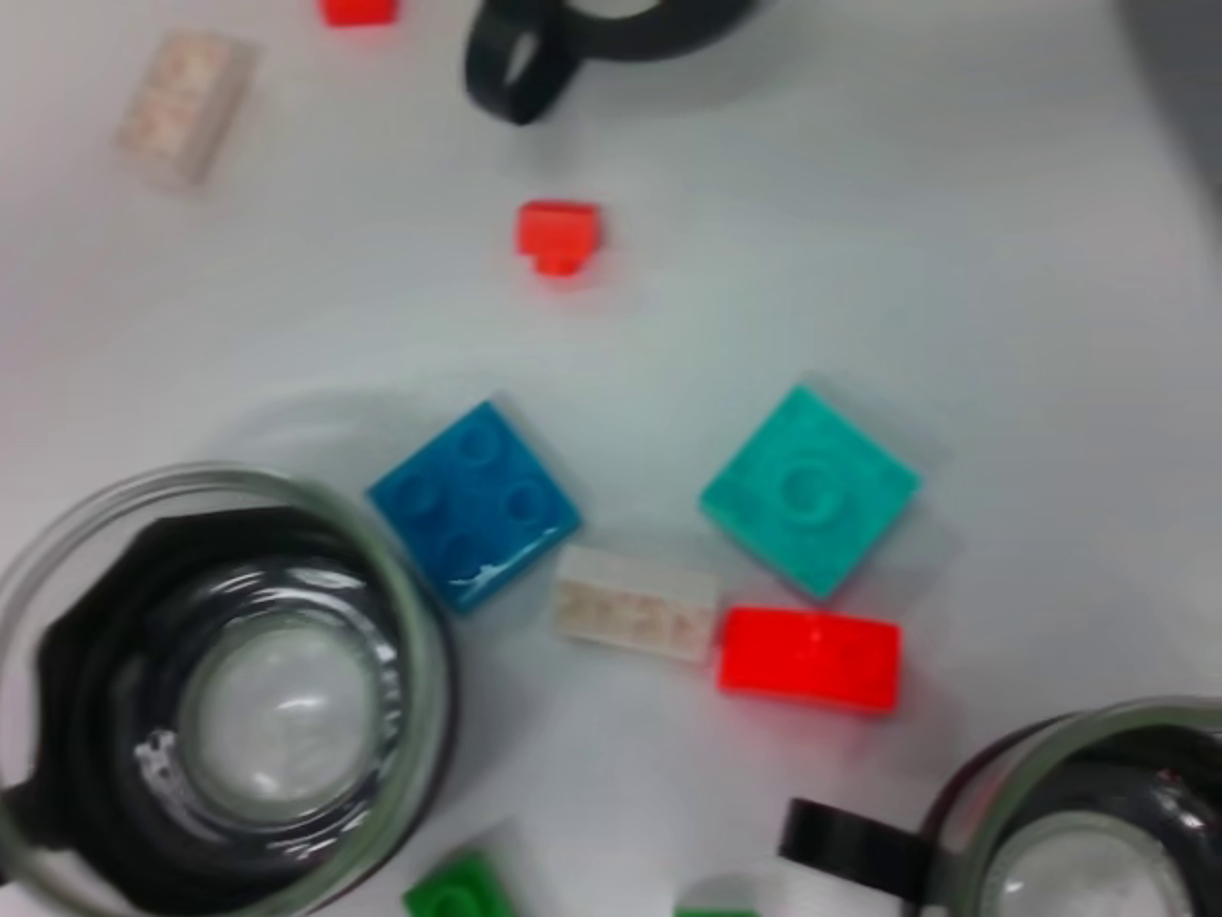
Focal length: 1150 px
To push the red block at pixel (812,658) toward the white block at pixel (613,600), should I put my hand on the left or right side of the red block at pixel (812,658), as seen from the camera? right
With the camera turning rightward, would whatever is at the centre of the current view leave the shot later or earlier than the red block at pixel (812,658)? earlier
